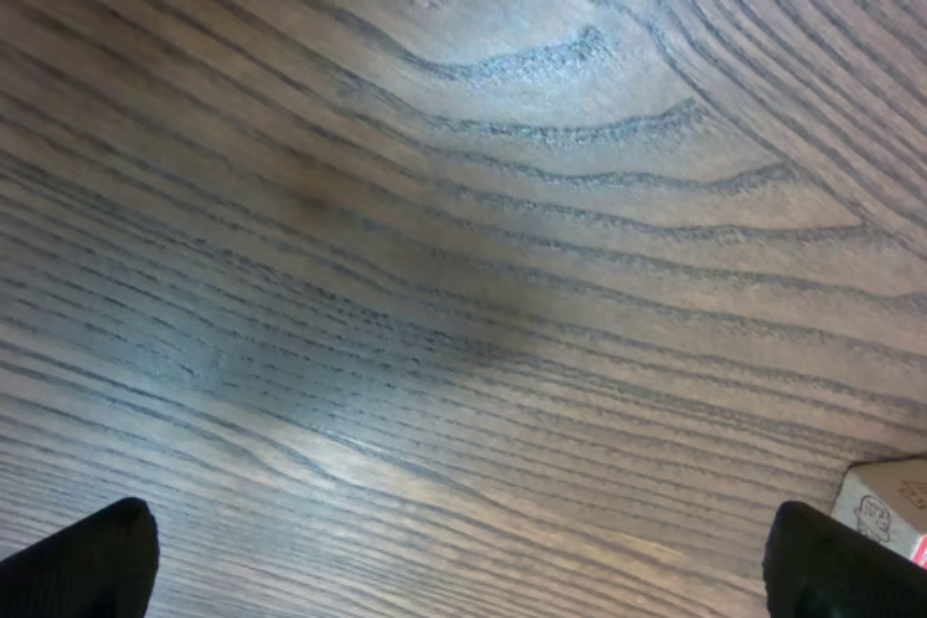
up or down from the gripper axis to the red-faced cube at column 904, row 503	down
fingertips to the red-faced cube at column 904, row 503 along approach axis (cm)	7
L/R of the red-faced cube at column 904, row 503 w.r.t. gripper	right
